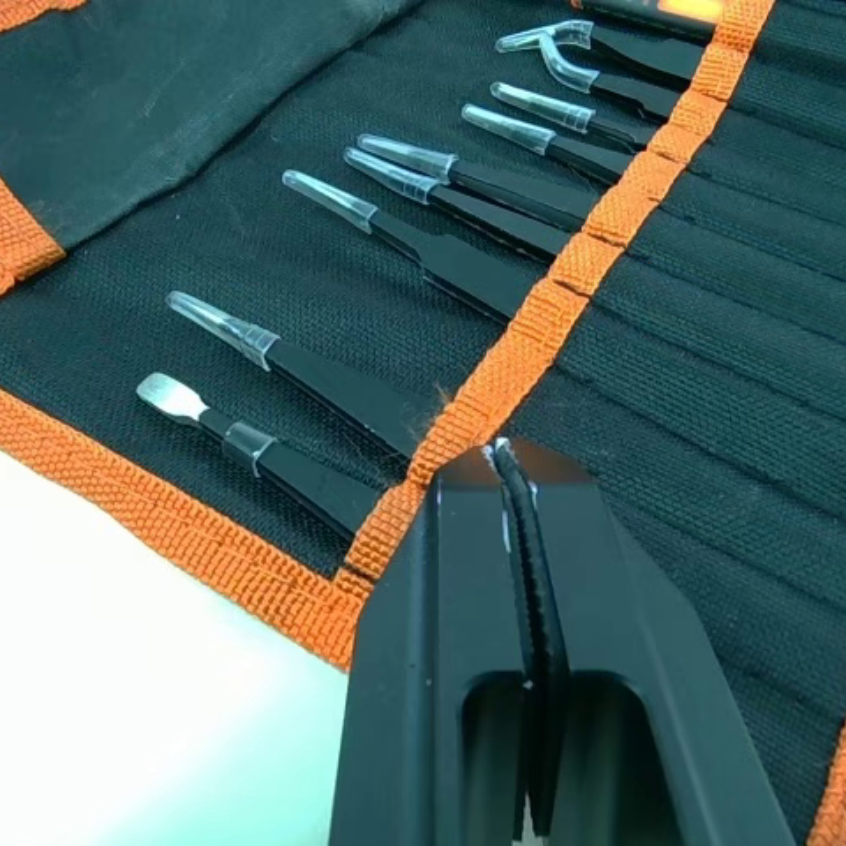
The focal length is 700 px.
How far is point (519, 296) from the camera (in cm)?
12.4
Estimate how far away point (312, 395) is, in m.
0.115
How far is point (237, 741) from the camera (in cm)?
9.1
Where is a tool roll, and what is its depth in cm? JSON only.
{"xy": [756, 348], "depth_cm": 11.5}
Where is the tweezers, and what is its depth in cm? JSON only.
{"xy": [667, 60], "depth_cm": 16.3}
